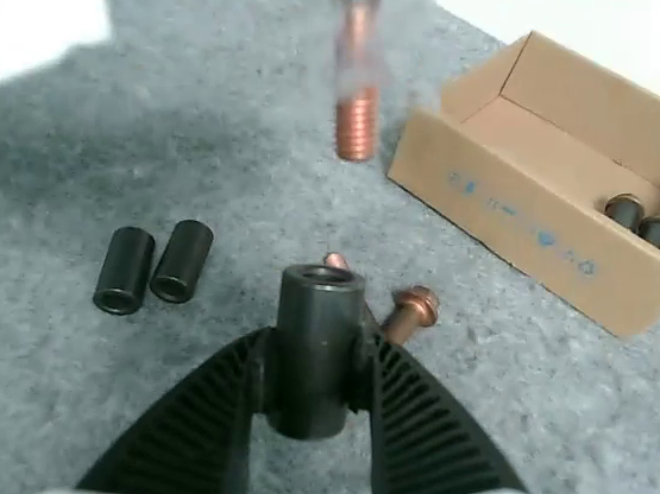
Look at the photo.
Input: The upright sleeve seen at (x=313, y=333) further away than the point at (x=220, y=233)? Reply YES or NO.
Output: NO
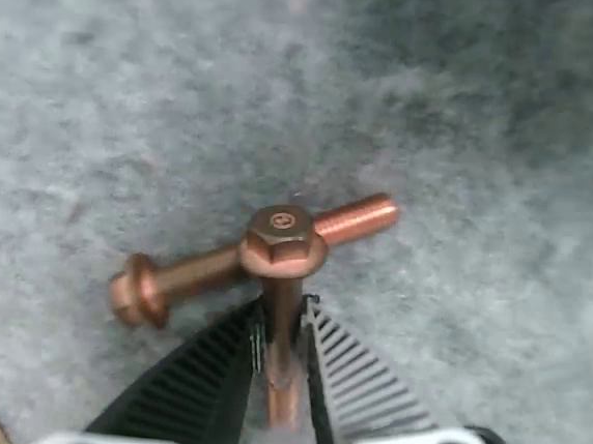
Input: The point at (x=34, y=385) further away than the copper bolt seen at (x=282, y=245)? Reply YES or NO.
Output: YES
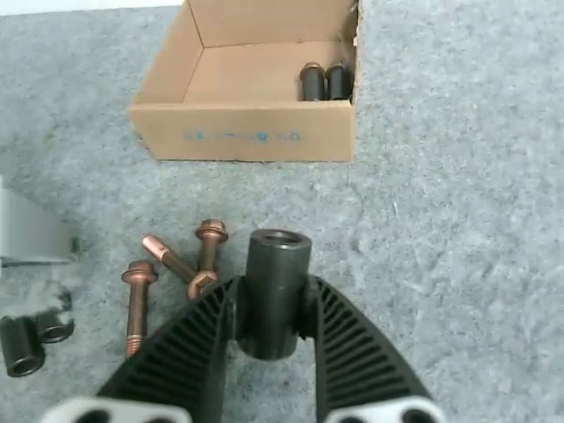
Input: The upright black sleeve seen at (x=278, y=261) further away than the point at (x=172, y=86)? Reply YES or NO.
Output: NO
